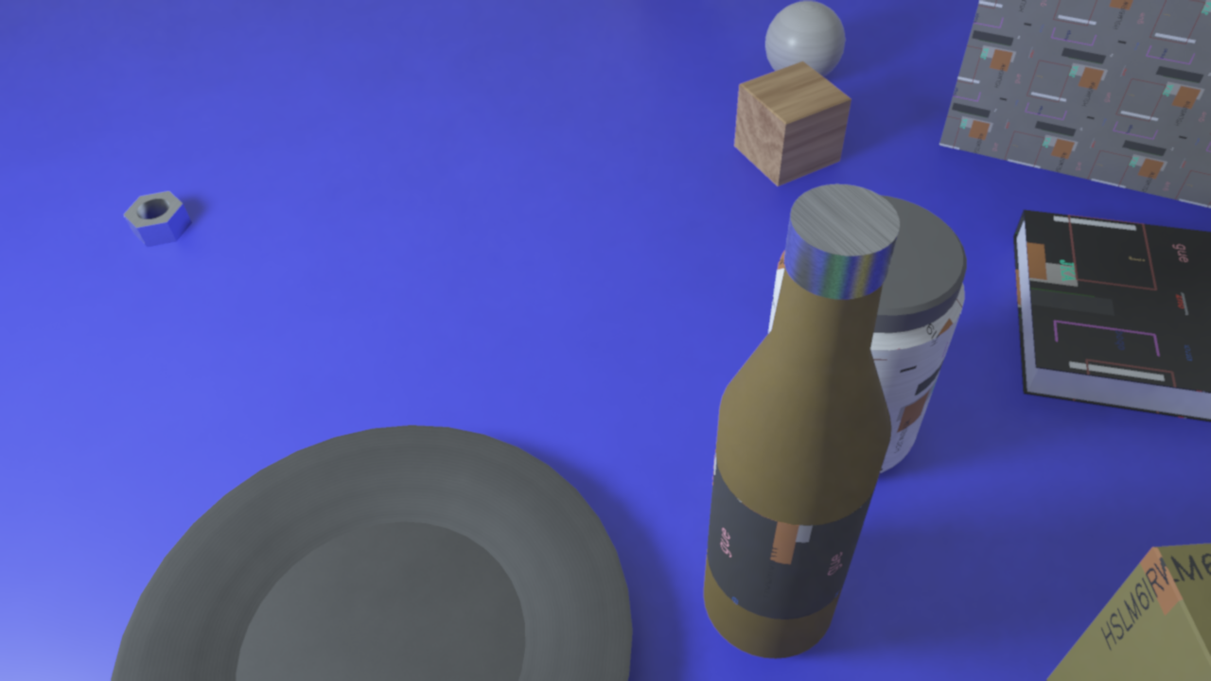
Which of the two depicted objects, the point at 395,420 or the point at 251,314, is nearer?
the point at 395,420

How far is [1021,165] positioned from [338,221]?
45.4 cm

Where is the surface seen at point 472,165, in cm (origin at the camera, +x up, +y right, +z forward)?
(12.0, -9.2, 65.6)

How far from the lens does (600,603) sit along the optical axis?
423 millimetres

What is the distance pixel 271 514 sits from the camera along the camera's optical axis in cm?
46.3

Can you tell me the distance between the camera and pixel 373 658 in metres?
0.423

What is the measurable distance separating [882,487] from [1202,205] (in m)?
0.314

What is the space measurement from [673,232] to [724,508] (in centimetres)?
28.0

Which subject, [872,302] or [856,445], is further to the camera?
[856,445]

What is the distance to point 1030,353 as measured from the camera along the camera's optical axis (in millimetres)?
515

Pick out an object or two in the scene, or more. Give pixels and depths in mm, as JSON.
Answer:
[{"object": "cube", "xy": [791, 122], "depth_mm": 593}, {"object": "nut", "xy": [158, 218], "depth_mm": 606}]

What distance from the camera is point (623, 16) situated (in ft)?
2.552

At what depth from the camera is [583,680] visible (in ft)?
1.321

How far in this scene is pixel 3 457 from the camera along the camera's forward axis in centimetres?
50.8

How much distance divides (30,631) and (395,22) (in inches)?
21.01

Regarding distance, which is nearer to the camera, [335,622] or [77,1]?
[335,622]

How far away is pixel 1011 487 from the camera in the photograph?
0.473 meters

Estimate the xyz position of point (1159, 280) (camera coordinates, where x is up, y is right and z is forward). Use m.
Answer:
(0.033, 0.309, 0.530)
